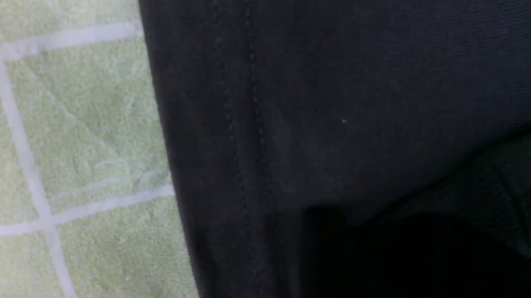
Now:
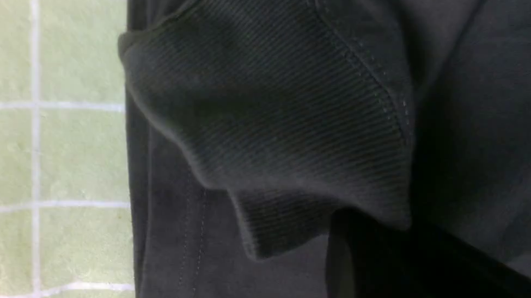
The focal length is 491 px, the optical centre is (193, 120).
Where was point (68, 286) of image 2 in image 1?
[51, 34]
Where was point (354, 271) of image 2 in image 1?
on the gripper
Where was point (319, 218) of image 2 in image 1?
moved
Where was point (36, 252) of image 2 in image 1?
out of view
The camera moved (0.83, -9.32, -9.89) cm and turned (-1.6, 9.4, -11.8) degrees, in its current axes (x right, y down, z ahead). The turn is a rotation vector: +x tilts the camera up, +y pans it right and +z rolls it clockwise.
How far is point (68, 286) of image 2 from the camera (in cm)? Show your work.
In image 1: (51, 34)
Lens distortion: small
Without the rotation = (51, 34) rotated by (1.6, -9.4, 11.8) degrees = (-18, -24)
Parallax in y = -24 - 286 = -310 px
Pixels from centre = -24 - 120 = -144 px
Depth = (focal length * move down - pixels from centre * move ahead) / parallax = (491 * (-9.32) - (-144) * (-9.89)) / (-310) = (-4576.12 - 1424.16) / (-310) = -6000.28 / (-310) = 19.4 cm
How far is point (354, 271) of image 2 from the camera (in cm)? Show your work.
In image 1: it moves with the camera, so can't triangulate
Depth ≈ 9.3 cm
